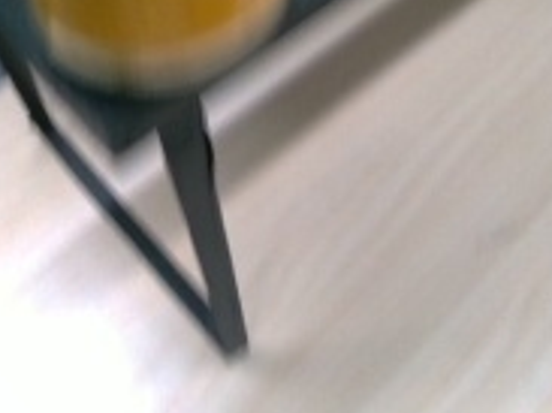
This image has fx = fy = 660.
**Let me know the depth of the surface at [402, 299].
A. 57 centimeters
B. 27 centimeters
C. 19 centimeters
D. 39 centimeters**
D.

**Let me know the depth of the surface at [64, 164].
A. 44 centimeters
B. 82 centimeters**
A.

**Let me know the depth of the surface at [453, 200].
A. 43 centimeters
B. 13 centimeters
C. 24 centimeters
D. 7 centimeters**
A.

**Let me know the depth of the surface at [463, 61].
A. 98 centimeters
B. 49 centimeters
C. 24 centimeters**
B.

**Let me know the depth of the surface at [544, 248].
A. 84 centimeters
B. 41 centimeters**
B.

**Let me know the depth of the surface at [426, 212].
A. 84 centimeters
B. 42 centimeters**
B.

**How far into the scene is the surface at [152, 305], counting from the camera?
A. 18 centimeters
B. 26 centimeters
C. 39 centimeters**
C.

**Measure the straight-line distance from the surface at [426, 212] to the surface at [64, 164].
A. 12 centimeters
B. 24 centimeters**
B.

